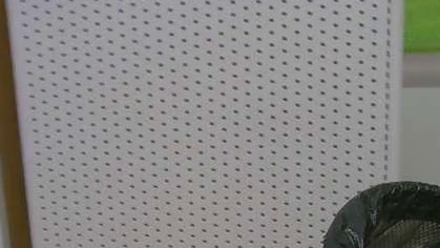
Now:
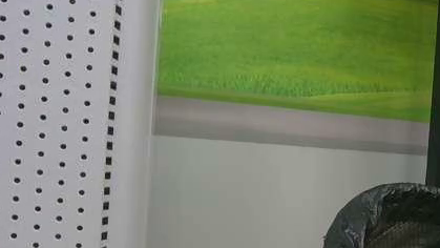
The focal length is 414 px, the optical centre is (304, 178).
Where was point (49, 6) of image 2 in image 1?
[347, 6]
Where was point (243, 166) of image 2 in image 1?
[437, 108]
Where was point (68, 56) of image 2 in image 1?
[360, 37]
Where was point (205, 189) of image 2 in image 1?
[405, 131]
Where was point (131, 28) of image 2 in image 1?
[398, 11]
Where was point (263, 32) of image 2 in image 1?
out of view
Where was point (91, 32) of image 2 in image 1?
[373, 18]
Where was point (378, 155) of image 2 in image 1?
out of view
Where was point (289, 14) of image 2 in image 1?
out of view
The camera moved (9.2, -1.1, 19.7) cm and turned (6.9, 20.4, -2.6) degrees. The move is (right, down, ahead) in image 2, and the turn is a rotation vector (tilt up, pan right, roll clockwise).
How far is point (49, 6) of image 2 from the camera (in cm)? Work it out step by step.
Match in image 1: (347, 6)
Lens distortion: small
Without the rotation = (347, 6) rotated by (-6.9, -20.4, 2.6) degrees = (205, 58)
Disparity in x = 205 - 49 = 156 px
Pixels from centre = 205 - 304 = -99 px
Depth = (focal length * move right - pixels from centre * move ahead) / disparity = (414 * 9.2 - (-99) * 19.7) / 156 = (3808.8 - (-1950.3)) / 156 = 5759.1 / 156 = 36.9 cm
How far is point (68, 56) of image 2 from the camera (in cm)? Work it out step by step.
Match in image 1: (360, 37)
Lens distortion: small
Without the rotation = (360, 37) rotated by (-6.9, -20.4, 2.6) degrees = (216, 89)
Disparity in x = 216 - 68 = 148 px
Pixels from centre = 216 - 304 = -88 px
Depth = (focal length * move right - pixels from centre * move ahead) / disparity = (414 * 9.2 - (-88) * 19.7) / 148 = (3808.8 - (-1733.6)) / 148 = 5542.4 / 148 = 37.4 cm
